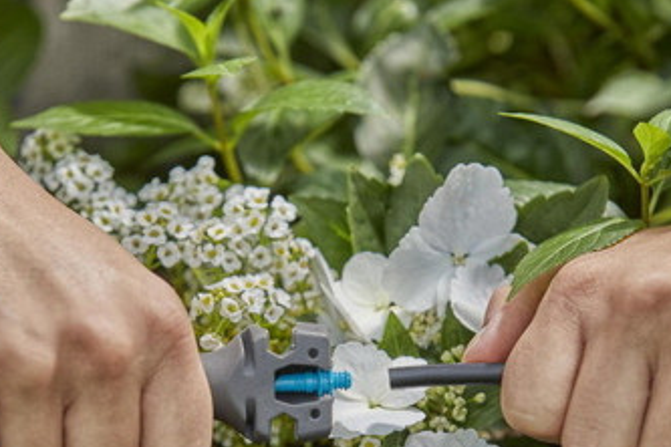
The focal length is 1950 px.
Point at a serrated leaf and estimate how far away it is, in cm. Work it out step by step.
Location: (115, 119)
Edge pixels: (15, 121), (200, 127)
Size in the image = sqrt((200 - 15)^2 + (127 - 121)^2) = 185 px
True size: about 6.0 cm
Distance = focal length * true size / size in the image = 1950 * 6.0 / 185 = 63.2 cm
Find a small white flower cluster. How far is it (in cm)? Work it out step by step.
Location: (192, 234)
Edge pixels: (23, 143), (317, 303)
Size in the image = sqrt((317 - 23)^2 + (303 - 143)^2) = 335 px
True size: about 10.4 cm
Distance = focal length * true size / size in the image = 1950 * 10.4 / 335 = 60.5 cm
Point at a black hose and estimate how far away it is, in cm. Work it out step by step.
Location: (446, 375)
Edge pixels: (387, 375), (500, 373)
Size in the image = sqrt((500 - 387)^2 + (375 - 373)^2) = 113 px
True size: about 3.1 cm
Distance = focal length * true size / size in the image = 1950 * 3.1 / 113 = 53.5 cm
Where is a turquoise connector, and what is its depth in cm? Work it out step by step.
Location: (313, 381)
Edge pixels: (277, 383), (351, 381)
Size in the image = sqrt((351 - 277)^2 + (383 - 381)^2) = 74 px
True size: about 2.1 cm
Distance = focal length * true size / size in the image = 1950 * 2.1 / 74 = 55.3 cm
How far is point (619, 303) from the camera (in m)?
0.520
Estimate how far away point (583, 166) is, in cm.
68.1
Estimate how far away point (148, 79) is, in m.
0.795
